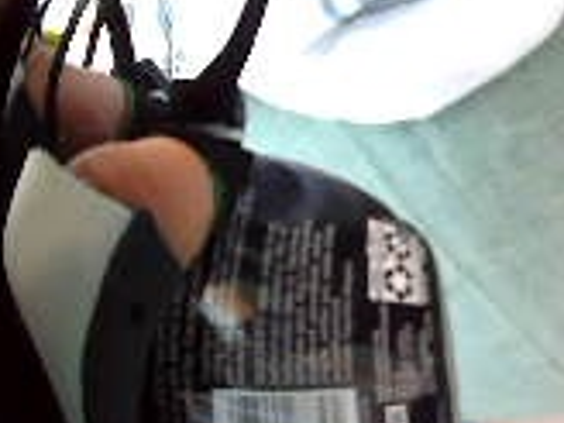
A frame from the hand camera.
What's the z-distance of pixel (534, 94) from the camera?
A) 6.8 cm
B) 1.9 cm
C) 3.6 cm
A) 6.8 cm
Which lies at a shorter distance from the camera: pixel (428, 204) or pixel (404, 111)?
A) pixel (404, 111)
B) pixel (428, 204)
A) pixel (404, 111)
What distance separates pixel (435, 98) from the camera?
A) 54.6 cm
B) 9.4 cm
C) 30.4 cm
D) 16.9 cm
B) 9.4 cm
